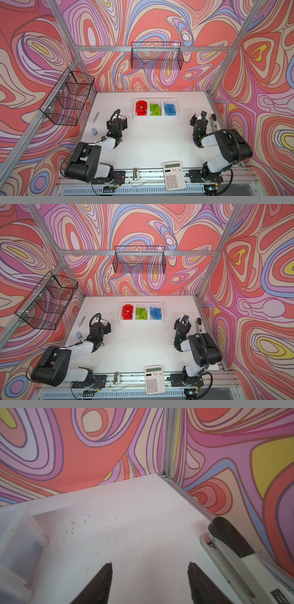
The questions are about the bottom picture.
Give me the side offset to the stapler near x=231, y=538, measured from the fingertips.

right 124mm

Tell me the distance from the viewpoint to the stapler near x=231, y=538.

approximately 170mm

